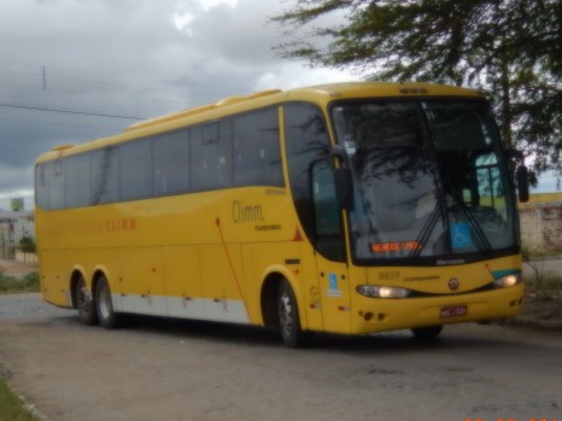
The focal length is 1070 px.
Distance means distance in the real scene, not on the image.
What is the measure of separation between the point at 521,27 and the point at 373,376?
6259 millimetres

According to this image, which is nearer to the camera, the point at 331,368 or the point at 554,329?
the point at 331,368

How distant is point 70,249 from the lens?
76.5ft

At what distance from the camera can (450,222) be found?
1403 centimetres

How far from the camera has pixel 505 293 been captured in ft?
46.9

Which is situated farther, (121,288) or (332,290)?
(121,288)

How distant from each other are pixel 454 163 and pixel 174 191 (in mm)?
5884

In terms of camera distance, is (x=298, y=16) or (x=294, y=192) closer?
(x=294, y=192)

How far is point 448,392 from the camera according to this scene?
36.2 ft

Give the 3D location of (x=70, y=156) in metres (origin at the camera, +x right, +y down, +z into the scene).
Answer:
(-4.51, -1.16, 23.16)

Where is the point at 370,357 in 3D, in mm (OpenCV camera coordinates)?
(1195, 1957, 14280)

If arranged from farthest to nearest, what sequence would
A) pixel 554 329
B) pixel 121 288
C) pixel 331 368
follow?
1. pixel 121 288
2. pixel 554 329
3. pixel 331 368

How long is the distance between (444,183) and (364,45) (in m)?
4.57

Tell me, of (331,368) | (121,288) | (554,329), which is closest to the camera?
(331,368)

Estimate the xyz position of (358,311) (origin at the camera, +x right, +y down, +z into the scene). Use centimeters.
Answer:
(99, 129, 1369)

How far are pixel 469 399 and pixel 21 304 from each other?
22673 millimetres

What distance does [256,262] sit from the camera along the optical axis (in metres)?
16.0

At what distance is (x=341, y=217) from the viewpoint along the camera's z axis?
13.9 metres

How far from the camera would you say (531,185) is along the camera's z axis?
17268 mm

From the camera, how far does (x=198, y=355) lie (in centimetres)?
1588

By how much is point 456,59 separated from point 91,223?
867 centimetres

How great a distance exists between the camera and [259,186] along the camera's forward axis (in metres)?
15.7

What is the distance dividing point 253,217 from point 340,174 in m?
2.73
